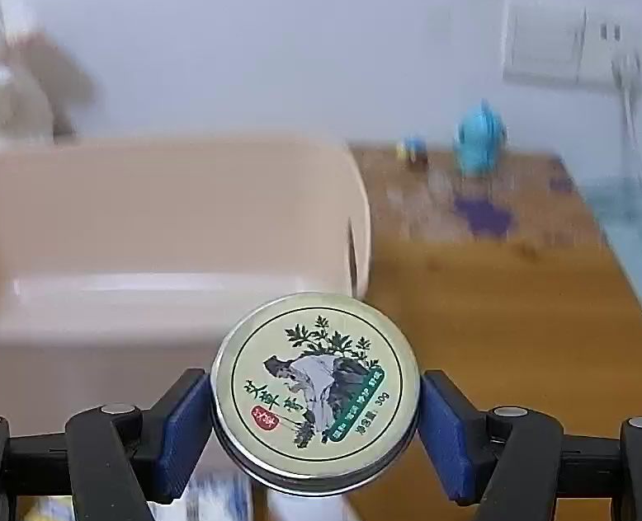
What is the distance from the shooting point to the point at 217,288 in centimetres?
44.6

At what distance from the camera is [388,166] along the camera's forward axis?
0.631 meters

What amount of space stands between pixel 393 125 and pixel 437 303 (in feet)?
0.951

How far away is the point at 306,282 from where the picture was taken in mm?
441

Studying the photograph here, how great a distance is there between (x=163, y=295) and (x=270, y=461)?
0.340m

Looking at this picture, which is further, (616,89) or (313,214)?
(616,89)

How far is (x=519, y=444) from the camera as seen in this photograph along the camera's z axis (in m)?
0.086

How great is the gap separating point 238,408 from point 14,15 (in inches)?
22.98

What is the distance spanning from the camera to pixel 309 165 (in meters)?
0.401

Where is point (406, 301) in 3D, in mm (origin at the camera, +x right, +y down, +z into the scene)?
(62, 30, 445)

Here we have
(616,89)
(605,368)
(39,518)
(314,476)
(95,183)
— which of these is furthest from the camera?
(616,89)

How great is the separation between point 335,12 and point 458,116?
0.175m

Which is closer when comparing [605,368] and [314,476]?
[314,476]

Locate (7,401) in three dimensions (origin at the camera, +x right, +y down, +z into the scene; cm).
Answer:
(-14.5, 6.6, 25.5)

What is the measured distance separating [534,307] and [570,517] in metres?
0.181

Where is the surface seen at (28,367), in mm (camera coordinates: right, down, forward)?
(-124, 46, 239)

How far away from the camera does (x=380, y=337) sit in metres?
0.138

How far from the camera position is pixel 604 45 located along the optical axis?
58.9 cm

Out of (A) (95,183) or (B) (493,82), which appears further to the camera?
(B) (493,82)

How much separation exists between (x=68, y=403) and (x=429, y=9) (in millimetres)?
519

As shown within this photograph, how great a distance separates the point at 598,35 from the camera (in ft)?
1.918

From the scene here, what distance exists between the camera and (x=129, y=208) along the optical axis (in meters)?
0.422

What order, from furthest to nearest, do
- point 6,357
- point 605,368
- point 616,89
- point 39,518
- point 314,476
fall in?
1. point 616,89
2. point 605,368
3. point 39,518
4. point 6,357
5. point 314,476
